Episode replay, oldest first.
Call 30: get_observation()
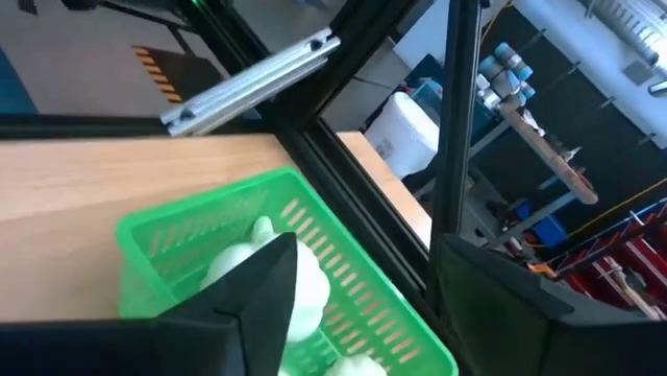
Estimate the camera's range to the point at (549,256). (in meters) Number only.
3.236

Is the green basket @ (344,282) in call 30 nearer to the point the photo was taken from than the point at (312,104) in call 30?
yes

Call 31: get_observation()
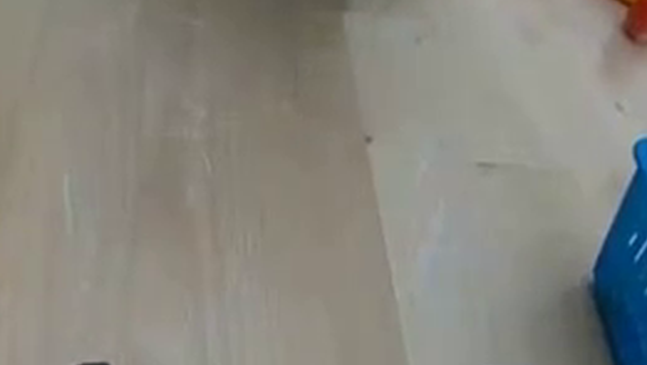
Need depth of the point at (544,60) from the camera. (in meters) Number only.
0.421

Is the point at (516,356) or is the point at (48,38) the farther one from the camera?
point at (48,38)

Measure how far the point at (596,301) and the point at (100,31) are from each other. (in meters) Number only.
0.232

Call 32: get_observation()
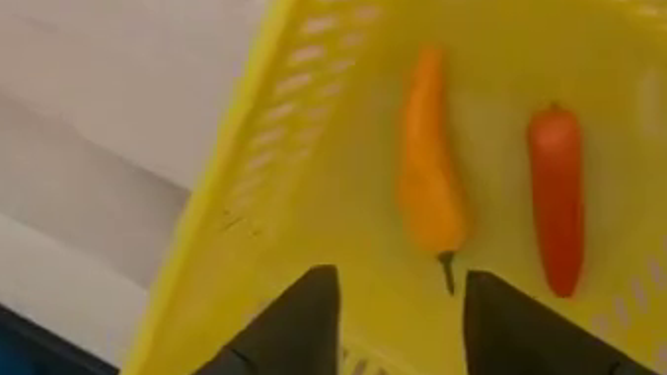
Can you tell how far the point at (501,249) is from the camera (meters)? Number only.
0.177

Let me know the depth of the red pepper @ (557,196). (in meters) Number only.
0.155

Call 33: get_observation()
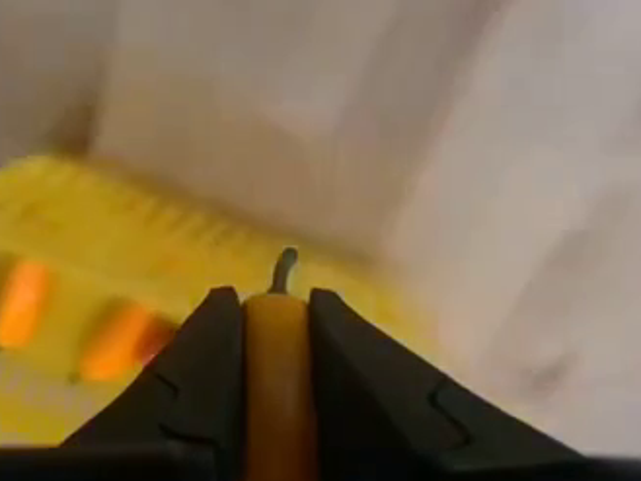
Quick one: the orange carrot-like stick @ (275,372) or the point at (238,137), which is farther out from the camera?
point at (238,137)

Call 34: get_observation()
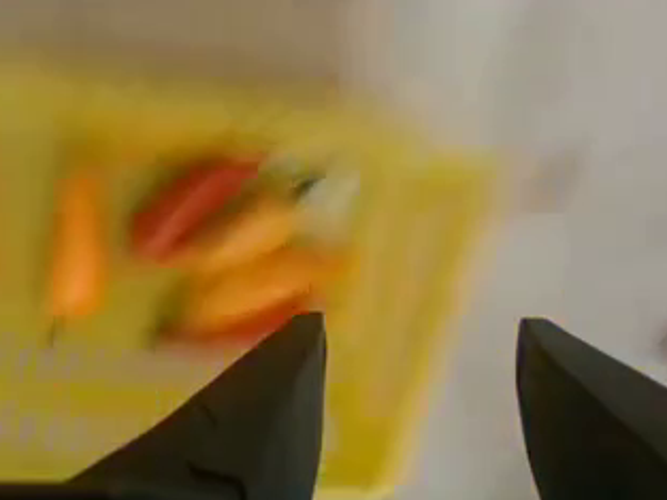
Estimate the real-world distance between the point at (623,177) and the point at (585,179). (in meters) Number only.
0.013

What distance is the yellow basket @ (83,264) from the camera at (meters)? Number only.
0.196

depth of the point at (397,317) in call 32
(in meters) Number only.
0.196

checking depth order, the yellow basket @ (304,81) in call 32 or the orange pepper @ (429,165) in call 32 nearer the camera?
yellow basket

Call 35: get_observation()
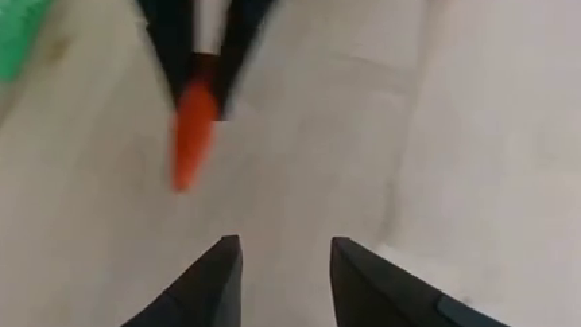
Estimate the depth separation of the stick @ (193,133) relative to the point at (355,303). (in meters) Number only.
0.038

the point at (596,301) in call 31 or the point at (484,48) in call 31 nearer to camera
point at (596,301) in call 31

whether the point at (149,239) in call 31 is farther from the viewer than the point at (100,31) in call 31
no

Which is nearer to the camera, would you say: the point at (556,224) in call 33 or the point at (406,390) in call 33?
point at (406,390) in call 33

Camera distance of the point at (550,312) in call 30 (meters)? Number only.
0.061

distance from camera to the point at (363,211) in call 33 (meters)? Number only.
0.194

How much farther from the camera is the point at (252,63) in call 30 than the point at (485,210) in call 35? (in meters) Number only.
0.167

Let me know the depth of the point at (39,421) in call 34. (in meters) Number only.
0.198

